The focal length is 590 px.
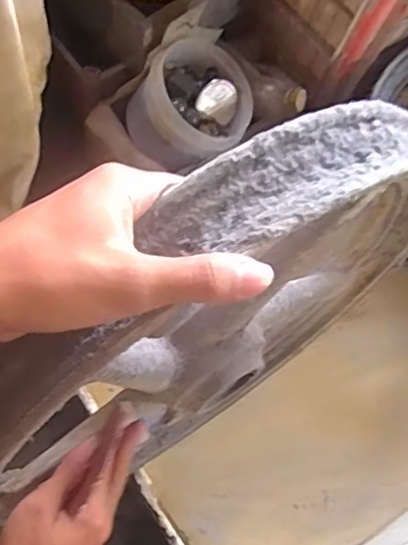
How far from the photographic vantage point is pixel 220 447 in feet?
2.481

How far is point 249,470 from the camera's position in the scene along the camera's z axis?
749 millimetres

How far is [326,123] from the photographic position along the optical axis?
33.0cm

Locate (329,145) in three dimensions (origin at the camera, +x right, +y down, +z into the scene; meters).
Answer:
(0.066, -0.067, 0.331)

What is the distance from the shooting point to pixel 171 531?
2.056ft

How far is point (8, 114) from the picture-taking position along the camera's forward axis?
695 mm

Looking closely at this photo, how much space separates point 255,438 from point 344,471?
12.1 centimetres

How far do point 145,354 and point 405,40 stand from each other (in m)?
0.729

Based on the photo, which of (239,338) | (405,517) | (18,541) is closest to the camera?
(18,541)

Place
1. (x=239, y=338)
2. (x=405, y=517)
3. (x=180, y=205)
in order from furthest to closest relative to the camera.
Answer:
1. (x=405, y=517)
2. (x=239, y=338)
3. (x=180, y=205)

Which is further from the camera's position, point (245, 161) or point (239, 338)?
point (239, 338)

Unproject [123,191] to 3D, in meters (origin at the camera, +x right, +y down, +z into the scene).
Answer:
(-0.037, -0.036, 0.267)

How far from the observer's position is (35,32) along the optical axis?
2.347 ft

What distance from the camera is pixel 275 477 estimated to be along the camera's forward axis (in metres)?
0.748

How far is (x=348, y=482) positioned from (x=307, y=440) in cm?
7.2

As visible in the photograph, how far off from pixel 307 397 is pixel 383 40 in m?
0.497

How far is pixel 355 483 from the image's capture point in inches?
29.96

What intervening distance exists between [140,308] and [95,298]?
21 millimetres

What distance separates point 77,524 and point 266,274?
0.253 m

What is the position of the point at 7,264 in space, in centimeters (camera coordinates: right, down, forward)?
(-8.1, -0.3, 23.4)

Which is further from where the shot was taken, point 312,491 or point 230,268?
point 312,491

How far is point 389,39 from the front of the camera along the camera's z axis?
0.875 metres

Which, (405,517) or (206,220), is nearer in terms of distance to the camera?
(206,220)
